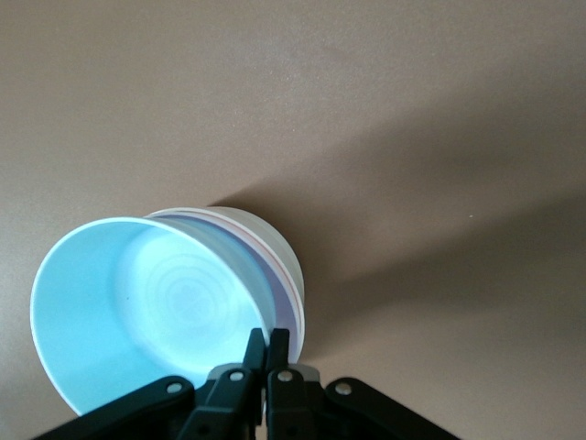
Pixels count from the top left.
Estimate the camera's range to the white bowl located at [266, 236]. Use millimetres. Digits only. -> 190
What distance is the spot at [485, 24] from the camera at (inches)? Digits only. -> 6.3
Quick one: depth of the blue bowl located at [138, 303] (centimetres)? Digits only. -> 19.6
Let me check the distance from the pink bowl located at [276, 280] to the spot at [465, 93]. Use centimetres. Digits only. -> 12.7
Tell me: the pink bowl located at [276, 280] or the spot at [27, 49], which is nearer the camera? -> pink bowl located at [276, 280]
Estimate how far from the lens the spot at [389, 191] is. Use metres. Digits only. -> 0.192
